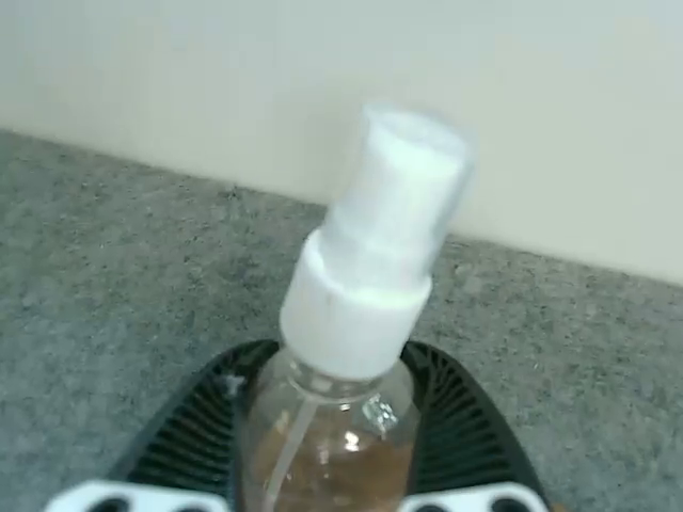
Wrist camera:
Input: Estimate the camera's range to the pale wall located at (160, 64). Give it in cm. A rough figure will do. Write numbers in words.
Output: twenty-seven centimetres
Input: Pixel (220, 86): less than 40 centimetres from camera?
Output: yes
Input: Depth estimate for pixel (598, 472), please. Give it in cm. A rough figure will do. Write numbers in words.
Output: eighteen centimetres
